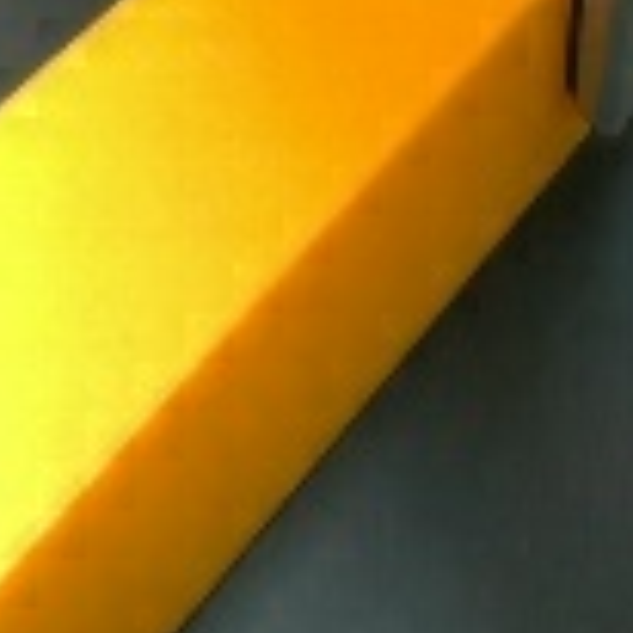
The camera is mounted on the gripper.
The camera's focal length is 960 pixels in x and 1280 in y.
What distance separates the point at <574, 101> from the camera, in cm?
It's 13.3 cm away.
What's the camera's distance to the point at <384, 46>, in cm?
Roughly 11.2 cm from the viewpoint.
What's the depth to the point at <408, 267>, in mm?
The point at <408, 267> sits about 123 mm away.
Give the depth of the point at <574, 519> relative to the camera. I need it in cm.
I'd say 12.7 cm.
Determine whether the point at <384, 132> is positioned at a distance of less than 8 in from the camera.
Yes
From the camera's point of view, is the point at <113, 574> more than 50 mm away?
Yes
